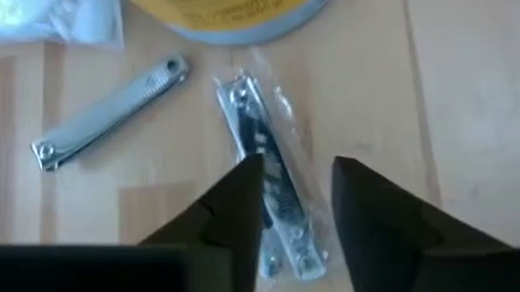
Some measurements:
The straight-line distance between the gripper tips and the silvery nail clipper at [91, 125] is 10.8 cm.
